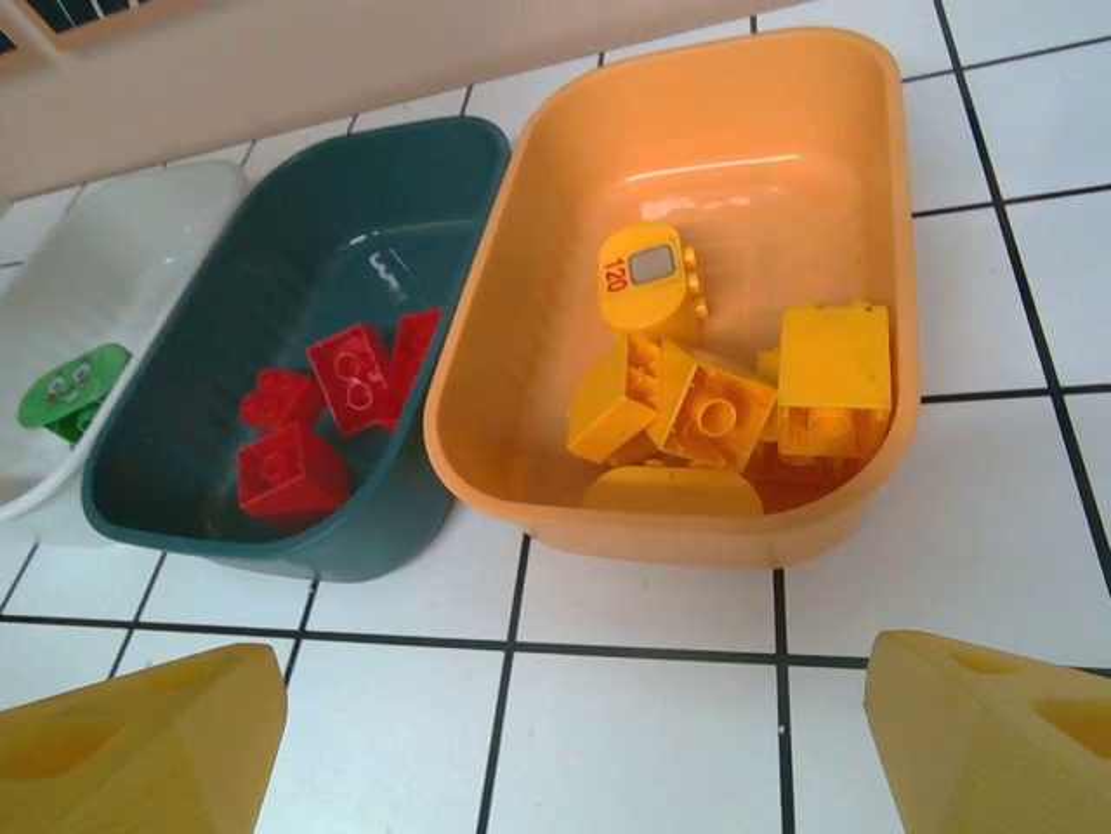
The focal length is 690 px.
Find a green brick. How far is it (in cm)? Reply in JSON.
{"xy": [70, 386], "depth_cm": 33.7}
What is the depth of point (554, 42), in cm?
47.4
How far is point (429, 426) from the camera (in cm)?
24.6
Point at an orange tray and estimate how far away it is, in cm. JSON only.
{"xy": [696, 122], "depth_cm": 34.4}
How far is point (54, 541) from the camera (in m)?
0.35
